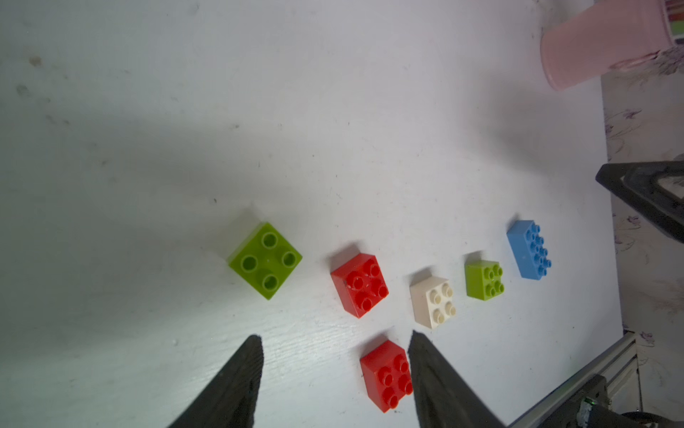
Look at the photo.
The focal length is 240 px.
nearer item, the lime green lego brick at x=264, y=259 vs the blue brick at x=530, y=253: The lime green lego brick
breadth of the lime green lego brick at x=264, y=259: 3 cm
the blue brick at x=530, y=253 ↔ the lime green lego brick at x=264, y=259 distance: 30 cm
